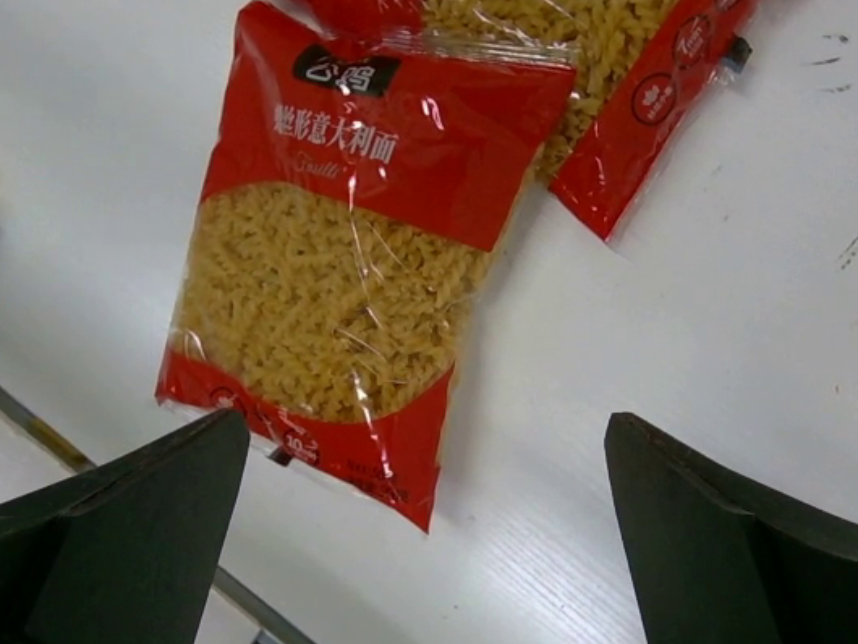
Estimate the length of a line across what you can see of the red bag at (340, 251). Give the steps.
Physical size: about 20.5 cm
Endpoints: (278, 443), (410, 36)
Size in the image = sqrt((410 - 278)^2 + (443 - 36)^2) = 428 px
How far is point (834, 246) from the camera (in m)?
0.295
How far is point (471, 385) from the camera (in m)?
0.335
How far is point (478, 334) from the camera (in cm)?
33.2
